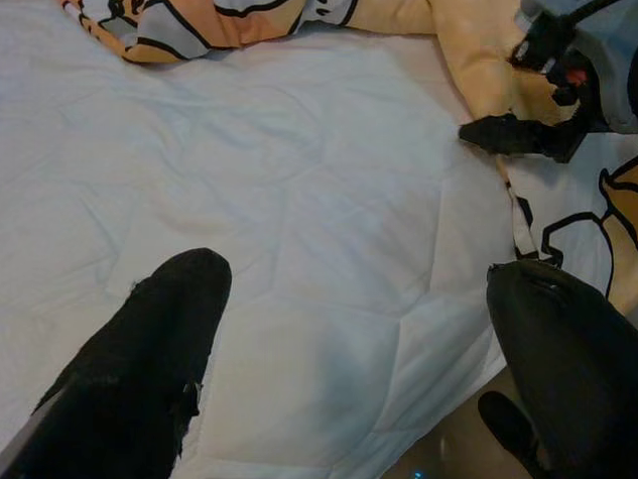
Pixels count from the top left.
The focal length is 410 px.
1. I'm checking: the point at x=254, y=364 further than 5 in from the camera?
Yes
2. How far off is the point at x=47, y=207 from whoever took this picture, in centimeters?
35 cm
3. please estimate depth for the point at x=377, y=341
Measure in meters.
0.29 m
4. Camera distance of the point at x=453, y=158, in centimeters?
33 cm
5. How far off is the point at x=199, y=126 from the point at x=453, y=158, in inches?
9 in
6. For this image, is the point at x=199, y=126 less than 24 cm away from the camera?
No
